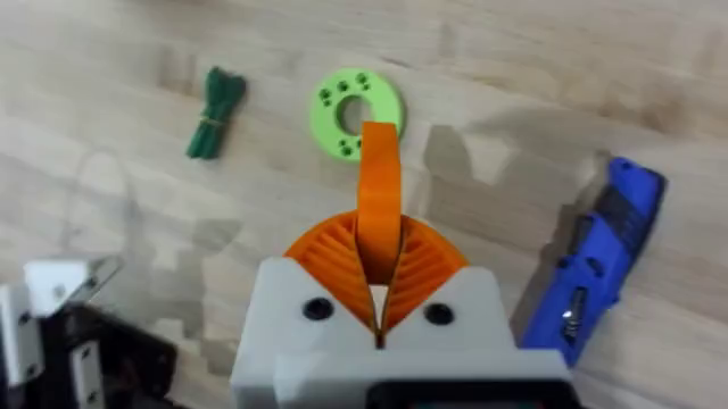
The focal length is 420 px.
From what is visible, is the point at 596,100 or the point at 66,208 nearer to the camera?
the point at 596,100

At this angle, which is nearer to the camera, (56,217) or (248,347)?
(248,347)

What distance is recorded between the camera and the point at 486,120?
14.86 inches

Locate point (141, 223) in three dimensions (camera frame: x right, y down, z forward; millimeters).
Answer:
(-262, 29, 479)

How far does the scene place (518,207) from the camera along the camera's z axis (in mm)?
380

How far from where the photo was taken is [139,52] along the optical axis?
451 millimetres

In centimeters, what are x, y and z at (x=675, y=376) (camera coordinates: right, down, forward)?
(26.7, 15.7, 36.3)

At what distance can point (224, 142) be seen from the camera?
0.441m

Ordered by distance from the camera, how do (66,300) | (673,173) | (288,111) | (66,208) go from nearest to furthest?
(66,300) < (673,173) < (288,111) < (66,208)

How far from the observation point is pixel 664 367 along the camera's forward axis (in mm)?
364

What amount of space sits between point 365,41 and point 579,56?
189 millimetres

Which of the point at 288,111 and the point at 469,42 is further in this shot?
the point at 288,111

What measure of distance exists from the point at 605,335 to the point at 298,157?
1.091ft

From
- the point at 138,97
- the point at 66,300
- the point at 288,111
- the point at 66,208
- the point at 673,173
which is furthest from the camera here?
the point at 66,208

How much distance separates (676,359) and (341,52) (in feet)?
1.338

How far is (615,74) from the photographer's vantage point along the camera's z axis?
1.146ft

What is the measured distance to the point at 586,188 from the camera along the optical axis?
1.195 feet

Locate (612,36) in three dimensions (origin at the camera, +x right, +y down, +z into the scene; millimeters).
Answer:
(203, -135, 347)

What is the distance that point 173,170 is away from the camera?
1.509 ft

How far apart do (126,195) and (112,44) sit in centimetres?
16.8

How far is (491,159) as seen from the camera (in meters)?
0.380

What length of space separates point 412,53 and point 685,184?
0.258m
